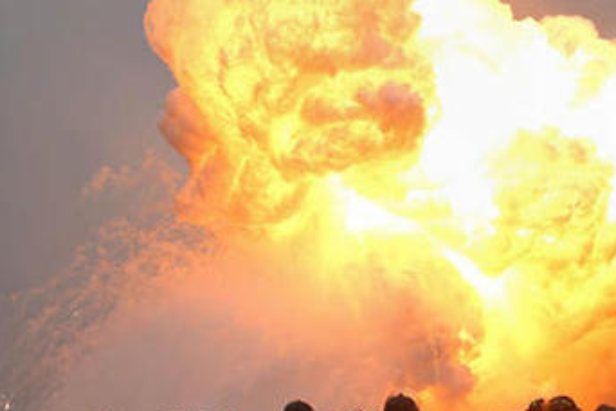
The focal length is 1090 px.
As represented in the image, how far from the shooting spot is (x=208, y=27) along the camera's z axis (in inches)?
1154

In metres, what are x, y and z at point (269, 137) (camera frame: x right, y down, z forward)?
(-1.03, -1.83, 29.74)

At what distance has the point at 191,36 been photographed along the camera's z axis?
2961 centimetres

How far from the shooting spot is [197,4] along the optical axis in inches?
1158

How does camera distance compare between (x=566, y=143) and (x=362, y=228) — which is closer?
(x=566, y=143)

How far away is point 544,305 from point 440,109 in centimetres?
780

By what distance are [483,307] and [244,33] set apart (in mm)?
11586

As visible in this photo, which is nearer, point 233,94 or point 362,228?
point 233,94

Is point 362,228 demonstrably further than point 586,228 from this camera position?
Yes

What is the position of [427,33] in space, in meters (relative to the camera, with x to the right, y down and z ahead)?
(3.46, -4.98, 31.46)

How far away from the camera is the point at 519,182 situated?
29.2 m

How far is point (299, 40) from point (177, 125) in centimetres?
566

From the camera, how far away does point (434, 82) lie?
28965 millimetres

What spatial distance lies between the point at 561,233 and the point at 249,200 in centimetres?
905

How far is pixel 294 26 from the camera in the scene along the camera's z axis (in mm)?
27717

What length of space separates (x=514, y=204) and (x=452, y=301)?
12.3 feet

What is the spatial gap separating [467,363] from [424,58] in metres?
9.13

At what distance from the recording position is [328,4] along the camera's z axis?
2741 centimetres

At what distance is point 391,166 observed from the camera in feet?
97.4

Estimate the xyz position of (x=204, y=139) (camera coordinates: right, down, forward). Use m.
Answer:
(-2.95, -1.89, 31.75)

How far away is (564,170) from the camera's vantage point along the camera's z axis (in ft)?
95.1
